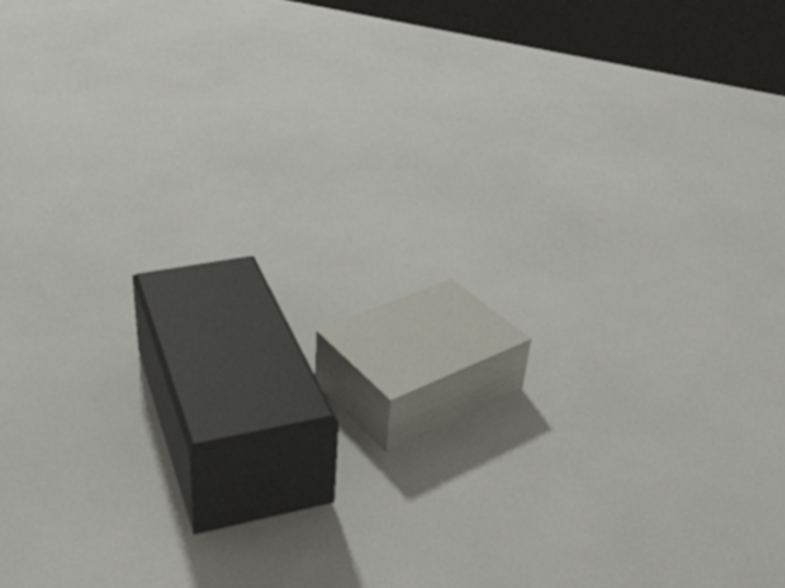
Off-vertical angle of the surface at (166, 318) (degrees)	90
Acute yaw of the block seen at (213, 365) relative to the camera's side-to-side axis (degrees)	68
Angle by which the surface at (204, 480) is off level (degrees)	90
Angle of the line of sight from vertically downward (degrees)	55
